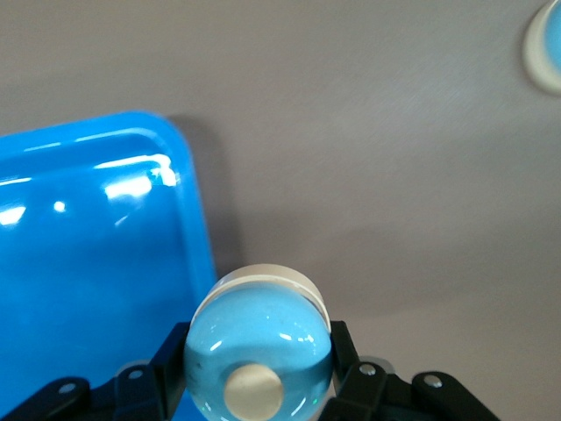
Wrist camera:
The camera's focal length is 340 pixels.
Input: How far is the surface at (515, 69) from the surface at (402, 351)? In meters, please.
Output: ~0.212 m
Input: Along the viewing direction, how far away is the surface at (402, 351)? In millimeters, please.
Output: 252 mm, roughly.
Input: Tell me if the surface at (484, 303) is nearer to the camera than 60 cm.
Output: yes
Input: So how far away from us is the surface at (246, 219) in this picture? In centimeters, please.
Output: Depth: 24.8 cm.
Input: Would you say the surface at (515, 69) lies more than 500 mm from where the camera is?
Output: no
